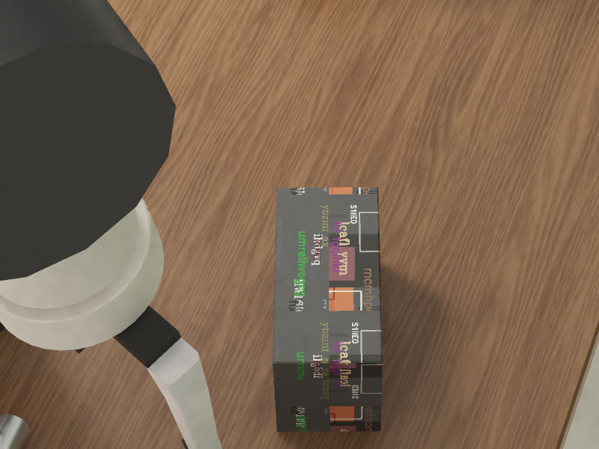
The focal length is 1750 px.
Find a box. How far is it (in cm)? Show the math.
Pixel: (327, 310)
Edges: (327, 187), (327, 431)
Size in pixels = 431 − 187 = 244 px
Real size ≈ 14.4 cm
Depth = focal length × real size ÷ size in pixels = 1750 × 14.4 ÷ 244 = 103.3 cm
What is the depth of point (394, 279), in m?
1.090
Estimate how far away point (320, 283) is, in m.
0.999
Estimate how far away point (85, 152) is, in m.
0.569
